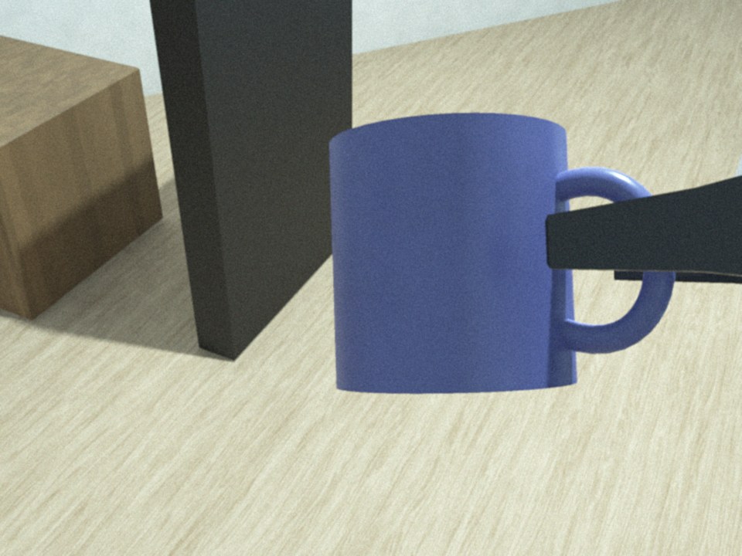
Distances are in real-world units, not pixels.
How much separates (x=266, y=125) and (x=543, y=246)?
1.16 m

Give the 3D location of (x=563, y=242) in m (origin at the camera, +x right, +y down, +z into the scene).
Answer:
(0.055, -0.010, 0.243)

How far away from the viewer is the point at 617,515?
1272 mm

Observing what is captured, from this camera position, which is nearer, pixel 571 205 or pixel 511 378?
pixel 511 378

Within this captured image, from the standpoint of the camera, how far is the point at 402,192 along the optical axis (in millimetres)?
276

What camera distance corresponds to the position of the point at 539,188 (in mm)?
281

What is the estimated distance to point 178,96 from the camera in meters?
1.24

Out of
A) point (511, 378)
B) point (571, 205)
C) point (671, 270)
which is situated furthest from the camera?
point (571, 205)

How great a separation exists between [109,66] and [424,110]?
95.7cm

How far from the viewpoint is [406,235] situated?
0.28 meters

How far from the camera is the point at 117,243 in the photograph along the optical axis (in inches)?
69.78

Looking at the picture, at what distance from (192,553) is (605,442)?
0.68 meters

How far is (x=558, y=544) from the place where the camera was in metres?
1.23

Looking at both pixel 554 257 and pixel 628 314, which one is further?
pixel 628 314

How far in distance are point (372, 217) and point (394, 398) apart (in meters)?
1.20

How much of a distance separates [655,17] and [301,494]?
2.37 meters

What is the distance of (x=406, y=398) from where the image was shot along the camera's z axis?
57.57 inches

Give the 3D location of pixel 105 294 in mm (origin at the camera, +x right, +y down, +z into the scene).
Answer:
(-527, 33, 1679)

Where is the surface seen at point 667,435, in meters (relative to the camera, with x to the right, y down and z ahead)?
(0.492, 0.261, 1.403)

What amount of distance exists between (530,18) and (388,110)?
2.936 feet

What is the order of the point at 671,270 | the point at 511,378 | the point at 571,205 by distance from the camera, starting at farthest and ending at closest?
the point at 571,205 → the point at 511,378 → the point at 671,270

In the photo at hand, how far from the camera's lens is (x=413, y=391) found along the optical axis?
0.891ft
